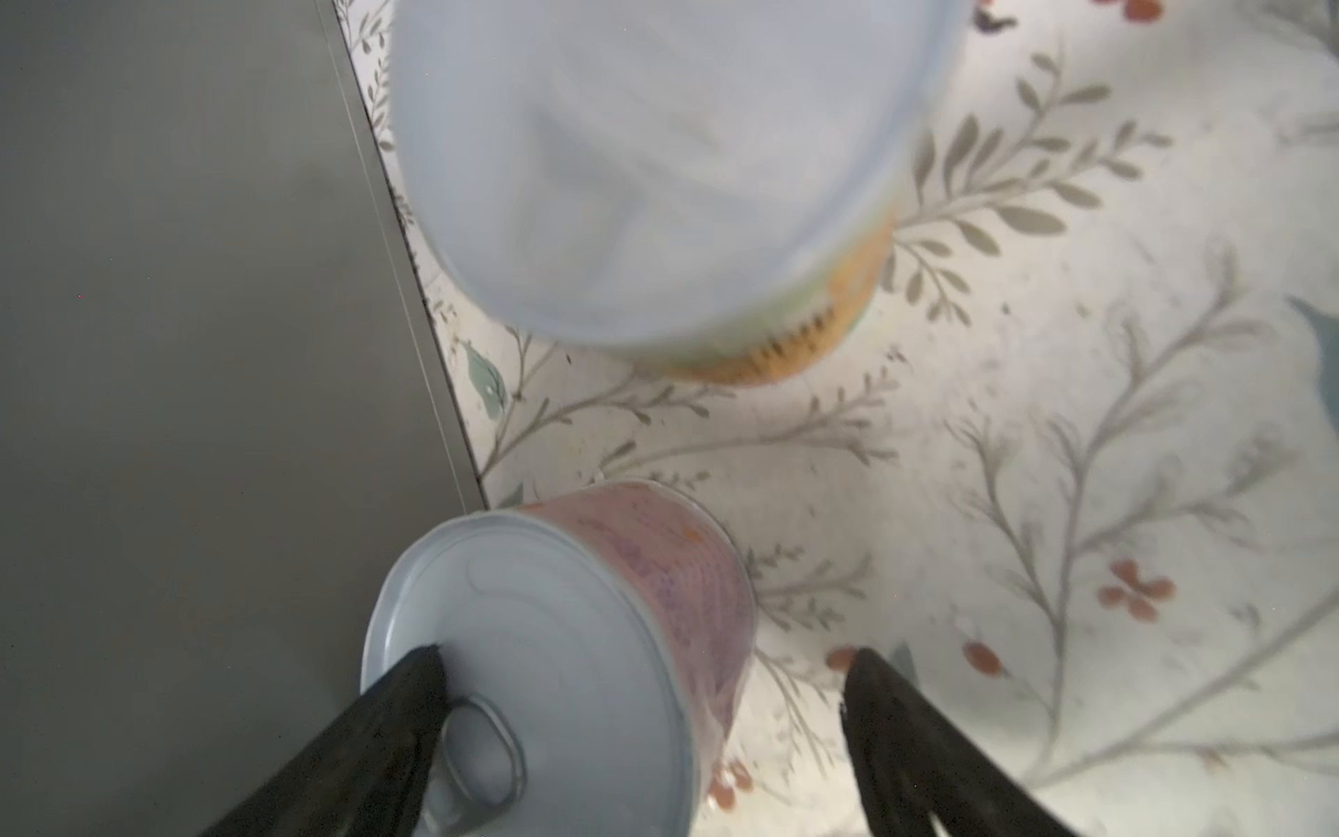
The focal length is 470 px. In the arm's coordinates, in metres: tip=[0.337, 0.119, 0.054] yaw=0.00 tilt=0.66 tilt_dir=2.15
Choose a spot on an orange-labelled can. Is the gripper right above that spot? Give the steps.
Orange-labelled can: at (653, 159)
Spot straight below the gripper: (640, 676)
Offset right in the image ≈ 0.019 m
Offset up in the image ≈ 0.075 m
Image right, in the arm's axes = (cos(yaw), sin(yaw)) = (cos(0.00), sin(0.00)) = (1.000, 0.000)
Image up, in the arm's axes = (-sin(yaw), cos(yaw)) = (0.000, 1.000)
Move = offset right × image right + offset up × image up = 0.019 × (1.000, 0.000) + 0.075 × (0.000, 1.000) = (0.019, 0.075) m
Target = tip + move = (0.337, 0.119) + (0.019, 0.075) = (0.356, 0.194) m
Distance to move = √(0.019² + 0.075²) = 0.077 m
Lined up (within 0.02 m)? 0.077 ≥ 0.02, so no
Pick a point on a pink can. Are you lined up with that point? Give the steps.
Pink can: at (551, 637)
Spot straight below the gripper: (640, 676)
Offset right in the image ≈ -0.010 m
Offset up in the image ≈ 0.012 m
Image right, in the arm's axes = (cos(yaw), sin(yaw)) = (cos(0.00), sin(0.00)) = (1.000, 0.000)
Image up, in the arm's axes = (-sin(yaw), cos(yaw)) = (0.000, 1.000)
Move = offset right × image right + offset up × image up = -0.010 × (1.000, 0.000) + 0.012 × (0.000, 1.000) = (-0.010, 0.012) m
Target = tip + move = (0.337, 0.119) + (-0.010, 0.012) = (0.327, 0.131) m
Distance to move = √((-0.010)² + 0.012²) = 0.016 m
Lined up (within 0.02 m)? 0.016 < 0.02, so yes
